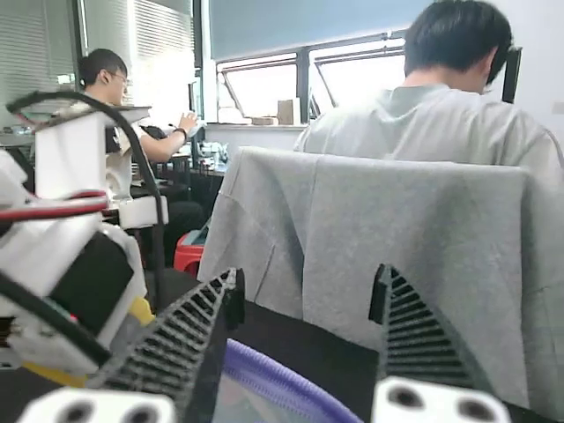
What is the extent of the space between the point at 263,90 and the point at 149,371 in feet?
9.31

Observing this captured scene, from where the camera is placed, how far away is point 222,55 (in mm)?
2956

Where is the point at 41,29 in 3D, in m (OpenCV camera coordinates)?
(-1.482, -1.121, 2.522)

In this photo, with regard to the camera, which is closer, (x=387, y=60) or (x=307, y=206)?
(x=307, y=206)

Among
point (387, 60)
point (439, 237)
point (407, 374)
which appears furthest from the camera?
point (387, 60)

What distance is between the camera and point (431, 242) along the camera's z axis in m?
0.46

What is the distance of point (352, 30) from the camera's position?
2.30 metres

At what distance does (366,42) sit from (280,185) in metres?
1.99

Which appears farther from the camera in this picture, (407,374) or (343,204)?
(343,204)

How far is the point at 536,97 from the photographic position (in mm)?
1692

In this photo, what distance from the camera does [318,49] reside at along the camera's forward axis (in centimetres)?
246.2

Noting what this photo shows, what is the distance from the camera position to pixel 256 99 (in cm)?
283.8

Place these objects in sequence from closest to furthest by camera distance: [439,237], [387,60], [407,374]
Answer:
[407,374] → [439,237] → [387,60]

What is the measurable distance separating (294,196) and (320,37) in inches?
84.24

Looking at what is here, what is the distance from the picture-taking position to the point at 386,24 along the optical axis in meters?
2.18

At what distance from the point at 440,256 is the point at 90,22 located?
299.6 cm

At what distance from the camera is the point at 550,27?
5.291 feet

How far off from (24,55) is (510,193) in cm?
290.7

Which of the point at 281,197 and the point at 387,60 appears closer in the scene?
the point at 281,197

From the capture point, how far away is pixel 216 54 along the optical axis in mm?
2992

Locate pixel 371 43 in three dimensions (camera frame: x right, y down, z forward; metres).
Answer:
(0.531, -0.920, 2.256)

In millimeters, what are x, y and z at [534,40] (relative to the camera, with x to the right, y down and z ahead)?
(1070, -695, 1659)
